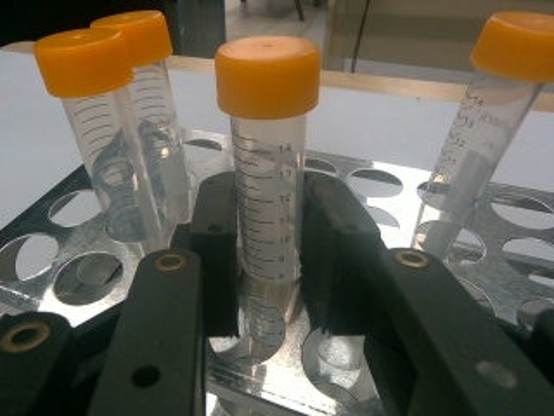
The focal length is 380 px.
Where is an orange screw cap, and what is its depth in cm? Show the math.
Location: (82, 59)
Opposite edges: (39, 71), (126, 54)
Apparent span = sqrt((126 - 39)^2 + (71 - 54)^2) = 89 px
Real span ≈ 2.0 cm
Distance = focal length * real span / apparent span = 380 * 2.0 / 89 = 8.5 cm
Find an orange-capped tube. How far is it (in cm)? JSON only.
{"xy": [265, 65], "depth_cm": 6.1}
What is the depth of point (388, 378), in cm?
7.1
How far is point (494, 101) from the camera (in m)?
0.098
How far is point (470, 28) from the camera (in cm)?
124.7
